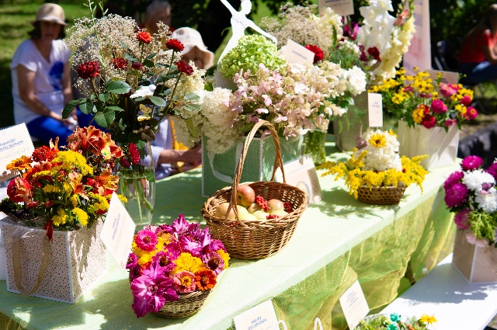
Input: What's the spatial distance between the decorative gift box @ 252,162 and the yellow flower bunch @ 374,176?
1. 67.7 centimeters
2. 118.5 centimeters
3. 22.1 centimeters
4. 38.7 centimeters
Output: 4
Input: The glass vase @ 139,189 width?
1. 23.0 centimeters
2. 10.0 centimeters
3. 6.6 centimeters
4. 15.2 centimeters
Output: 2
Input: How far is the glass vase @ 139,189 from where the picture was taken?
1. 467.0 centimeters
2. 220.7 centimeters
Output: 2
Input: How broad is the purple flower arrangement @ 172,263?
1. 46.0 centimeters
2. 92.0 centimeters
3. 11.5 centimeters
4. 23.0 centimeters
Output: 4
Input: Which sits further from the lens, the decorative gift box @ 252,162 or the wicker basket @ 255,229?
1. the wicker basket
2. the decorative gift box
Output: 2
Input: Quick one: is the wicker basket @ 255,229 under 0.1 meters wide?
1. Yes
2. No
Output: 2
